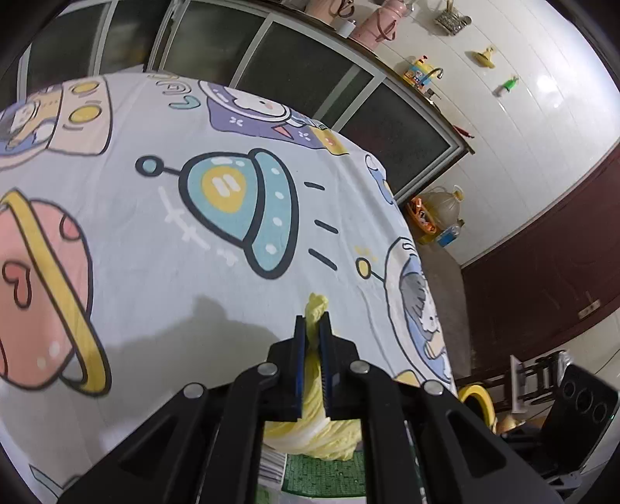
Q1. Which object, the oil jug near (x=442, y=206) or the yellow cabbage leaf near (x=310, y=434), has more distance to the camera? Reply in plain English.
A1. Comparing the oil jug near (x=442, y=206) with the yellow cabbage leaf near (x=310, y=434), the object at greater depth is the oil jug.

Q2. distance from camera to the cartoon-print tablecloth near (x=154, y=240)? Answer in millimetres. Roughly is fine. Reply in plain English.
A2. In camera coordinates, the cartoon-print tablecloth near (x=154, y=240) has a depth of 148 millimeters.

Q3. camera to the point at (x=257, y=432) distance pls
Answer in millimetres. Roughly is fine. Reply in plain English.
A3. In this image, the depth of the point at (x=257, y=432) is roughly 53 millimeters.

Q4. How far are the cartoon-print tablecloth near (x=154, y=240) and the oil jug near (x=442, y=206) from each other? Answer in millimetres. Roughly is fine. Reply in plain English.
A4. The direct distance between the cartoon-print tablecloth near (x=154, y=240) and the oil jug near (x=442, y=206) works out to 1732 millimeters.

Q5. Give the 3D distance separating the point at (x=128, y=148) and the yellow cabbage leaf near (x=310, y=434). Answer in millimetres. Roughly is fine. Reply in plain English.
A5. The direct distance between the point at (x=128, y=148) and the yellow cabbage leaf near (x=310, y=434) works out to 272 millimeters.

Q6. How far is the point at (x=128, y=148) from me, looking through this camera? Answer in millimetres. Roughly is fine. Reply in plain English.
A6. From where the picture was taken, the point at (x=128, y=148) is about 161 millimeters away.

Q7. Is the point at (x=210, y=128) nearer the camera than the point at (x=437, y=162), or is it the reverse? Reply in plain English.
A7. Out of the point at (x=210, y=128) and the point at (x=437, y=162), closest to the camera is the point at (x=210, y=128).

